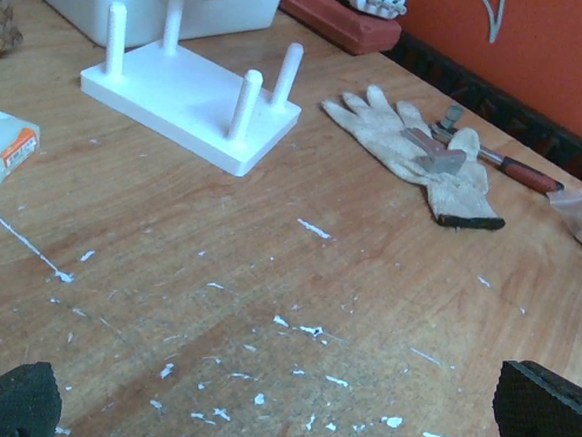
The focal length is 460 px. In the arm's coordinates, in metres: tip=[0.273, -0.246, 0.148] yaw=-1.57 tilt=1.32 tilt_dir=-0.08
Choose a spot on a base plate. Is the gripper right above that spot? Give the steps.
Base plate: at (178, 94)
Where the gripper would land: below the picture
Gap right in the picture ≈ -0.057 m
Gap up in the picture ≈ 0.315 m
Picture right, in the arm's axes = (cos(yaw), sin(yaw)) = (cos(-1.57), sin(-1.57)) = (0.001, -1.000)
Picture up, in the arm's axes = (-sin(yaw), cos(yaw)) = (1.000, 0.001)
Move = gap right · picture right + gap up · picture up = -0.057 · (0.001, -1.000) + 0.315 · (1.000, 0.001) = (0.315, 0.057) m
Target = tip + move = (0.273, -0.246) + (0.315, 0.057) = (0.588, -0.189) m
Distance to move = √(0.315² + 0.057²) = 0.320 m
Lined up (within 0.02 m)? 0.320 ≥ 0.02, so no
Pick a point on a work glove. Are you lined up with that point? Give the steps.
Work glove: at (458, 202)
Where the gripper would land: below the picture
Gap right in the picture ≈ 0.204 m
Gap up in the picture ≈ 0.274 m
Picture right, in the arm's axes = (cos(yaw), sin(yaw)) = (cos(-1.57), sin(-1.57)) = (0.001, -1.000)
Picture up, in the arm's axes = (-sin(yaw), cos(yaw)) = (1.000, 0.001)
Move = gap right · picture right + gap up · picture up = 0.204 · (0.001, -1.000) + 0.274 · (1.000, 0.001) = (0.274, -0.204) m
Target = tip + move = (0.273, -0.246) + (0.274, -0.204) = (0.547, -0.450) m
Distance to move = √(0.274² + (-0.204)²) = 0.342 m
Lined up (within 0.02 m)? 0.342 ≥ 0.02, so no
